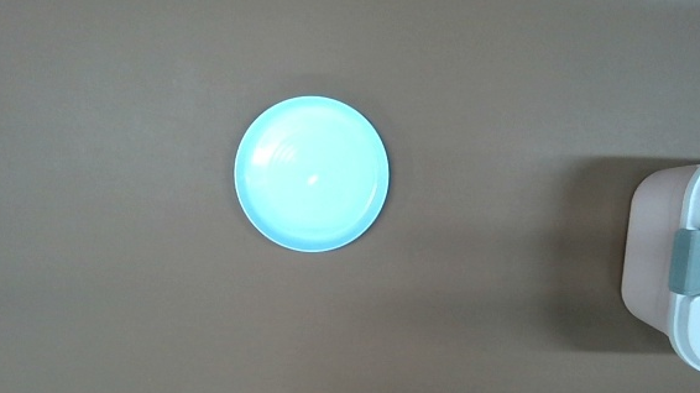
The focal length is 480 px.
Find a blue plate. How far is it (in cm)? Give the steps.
Location: (312, 161)
Edge pixels: (312, 97), (312, 251)
Size in the image = 251 − 97 = 154 px
True size ≈ 18.7 cm
Distance from the camera = focal length × true size ÷ size in the image = 480 × 18.7 ÷ 154 = 58.3 cm
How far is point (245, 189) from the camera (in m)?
0.587
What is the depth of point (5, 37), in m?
0.565
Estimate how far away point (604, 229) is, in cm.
62.0
